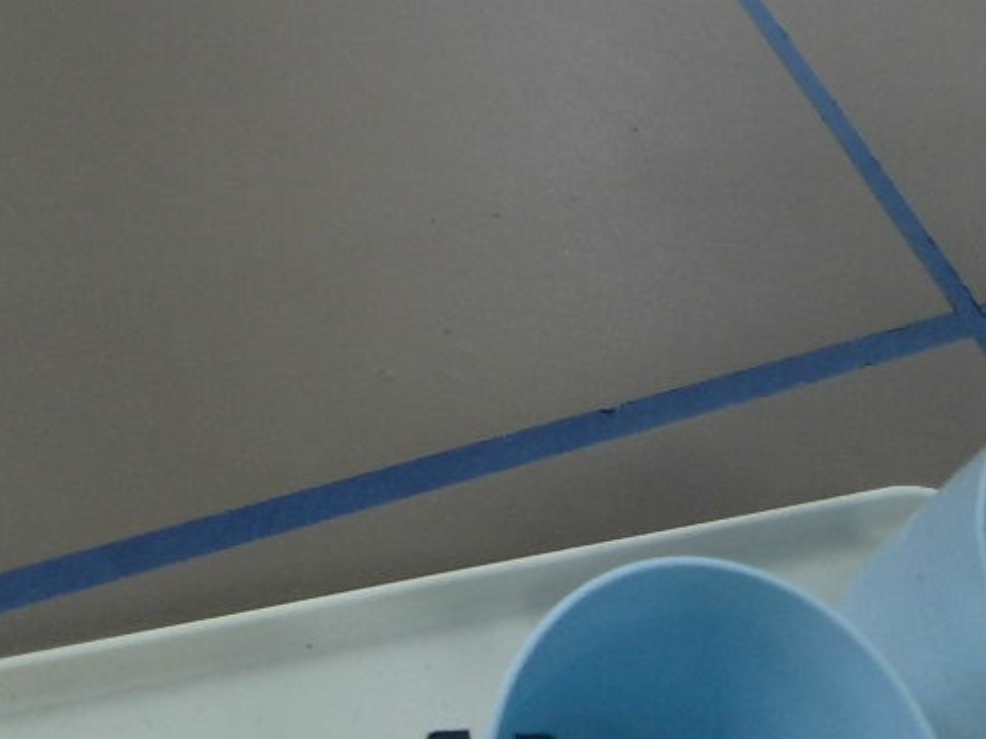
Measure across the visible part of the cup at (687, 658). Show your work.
True size ≈ 6.6 cm
Edges: (518, 658), (880, 658)
Apparent size = 880 - 518 = 362 px
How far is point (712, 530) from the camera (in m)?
0.25
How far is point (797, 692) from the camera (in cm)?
18.2
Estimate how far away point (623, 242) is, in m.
0.31
